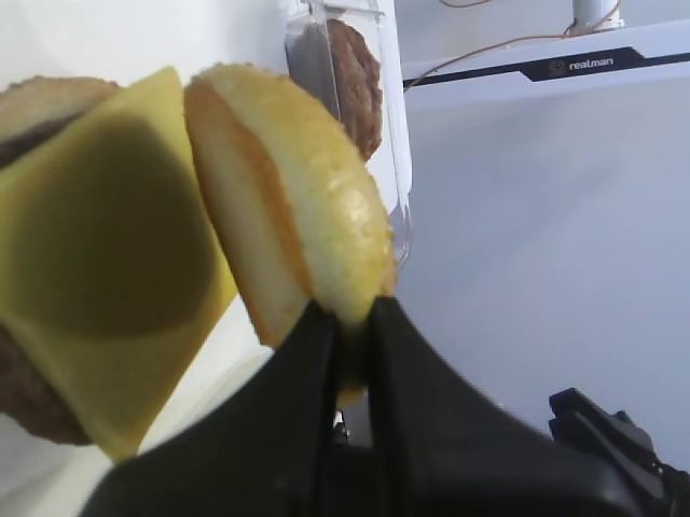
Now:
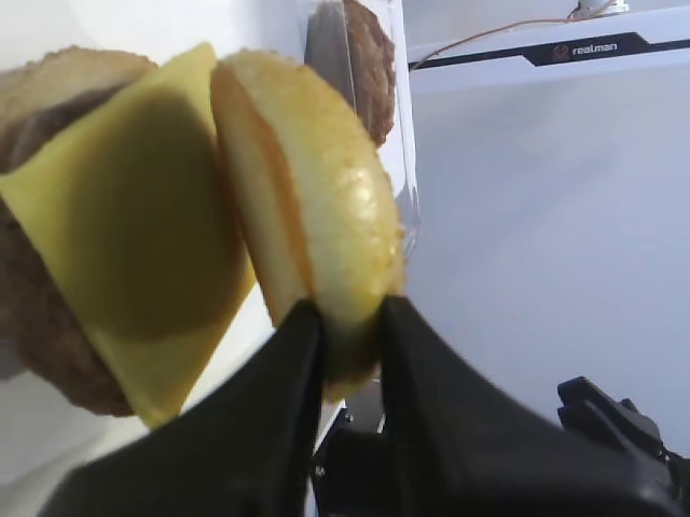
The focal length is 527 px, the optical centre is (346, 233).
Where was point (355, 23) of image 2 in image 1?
[338, 43]
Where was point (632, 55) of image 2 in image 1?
[629, 69]
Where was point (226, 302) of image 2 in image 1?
[196, 327]
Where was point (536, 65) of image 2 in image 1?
[533, 80]
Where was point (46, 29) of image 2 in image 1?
[15, 57]
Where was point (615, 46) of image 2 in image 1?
[611, 61]
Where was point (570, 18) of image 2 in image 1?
[567, 34]
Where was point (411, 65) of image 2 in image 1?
[408, 82]
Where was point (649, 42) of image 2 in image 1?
[645, 56]
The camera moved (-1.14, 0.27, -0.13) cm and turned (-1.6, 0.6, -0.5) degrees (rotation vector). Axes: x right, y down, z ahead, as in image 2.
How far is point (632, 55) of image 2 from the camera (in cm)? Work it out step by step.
Match in image 1: (629, 69)
Lens distortion: small
With the camera's turn undone = (629, 69) rotated by (1.6, -0.6, 0.5) degrees = (626, 56)
Disparity in x = 626 - 632 = -6 px, too small to triangulate
Depth ≈ 100.6 cm
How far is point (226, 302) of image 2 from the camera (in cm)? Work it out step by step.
Match in image 1: (196, 327)
Lens distortion: small
With the camera's turn undone = (196, 327) rotated by (1.6, -0.6, 0.5) degrees = (190, 311)
Disparity in x = 190 - 226 = -36 px
Pixels from centre = 190 - 346 = -156 px
Depth = (focal length · move right - pixels from centre · move ahead) / disparity = (527 · (-1.14) - (-156) · (-0.13)) / (-36) = (-600.78 - 20.28) / (-36) = -621.06 / (-36) = 17.3 cm
